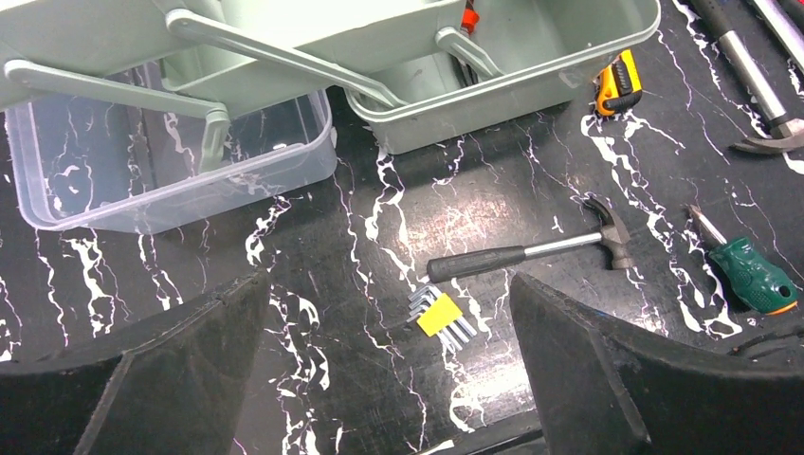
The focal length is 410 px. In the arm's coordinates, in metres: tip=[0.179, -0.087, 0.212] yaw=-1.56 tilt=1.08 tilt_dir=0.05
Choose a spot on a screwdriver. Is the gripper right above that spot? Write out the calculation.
Screwdriver: pixel (763, 286)
Going straight down, the gripper lands at: (405, 300)
Gap right in the picture ≈ 0.271 m
Gap up in the picture ≈ 0.009 m
Picture right, in the arm's axes = (cos(yaw), sin(yaw)) = (cos(-1.56), sin(-1.56)) = (0.011, -1.000)
Picture up, in the arm's axes = (-sin(yaw), cos(yaw)) = (1.000, 0.011)
Move = gap right · picture right + gap up · picture up = 0.271 · (0.011, -1.000) + 0.009 · (1.000, 0.011) = (0.012, -0.271) m
Target = tip + move = (0.179, -0.087) + (0.012, -0.271) = (0.191, -0.358) m
Distance to move = √(0.012² + (-0.271)²) = 0.271 m
Lined up (within 0.02 m)? 0.271 ≥ 0.02, so no
